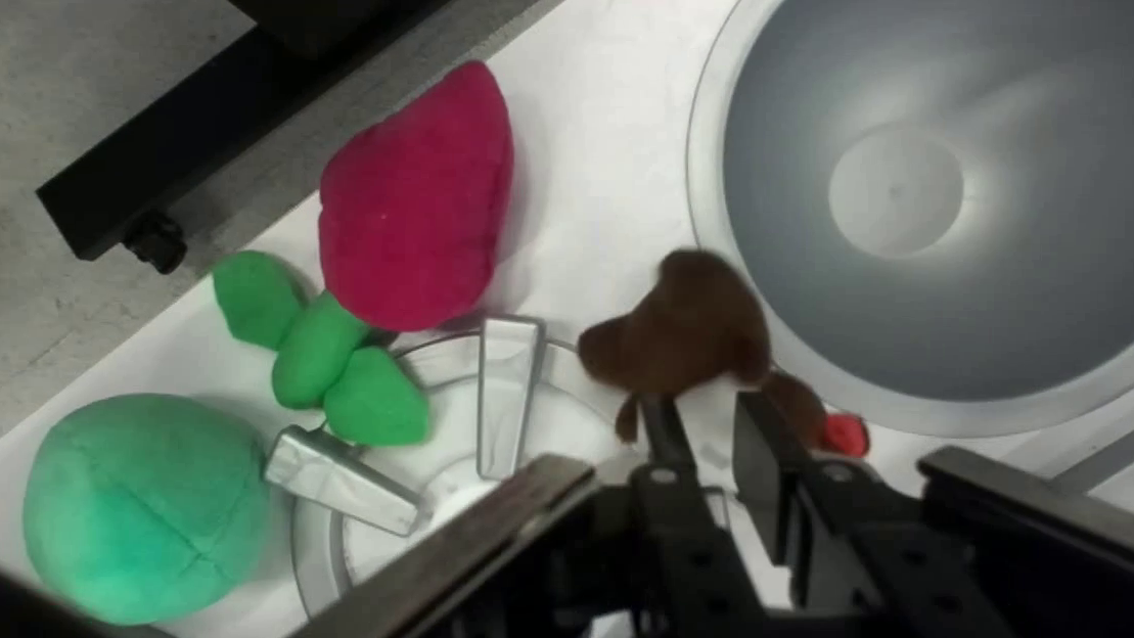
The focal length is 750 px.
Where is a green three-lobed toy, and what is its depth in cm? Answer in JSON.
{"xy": [318, 353], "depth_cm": 23.2}
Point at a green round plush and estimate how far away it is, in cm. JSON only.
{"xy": [150, 507], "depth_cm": 19.7}
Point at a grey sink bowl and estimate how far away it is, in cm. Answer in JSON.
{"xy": [952, 336], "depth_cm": 22.9}
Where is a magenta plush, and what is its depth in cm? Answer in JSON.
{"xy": [416, 198], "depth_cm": 19.8}
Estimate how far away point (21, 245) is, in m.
0.763
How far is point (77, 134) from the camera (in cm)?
75.4
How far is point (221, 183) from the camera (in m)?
0.743
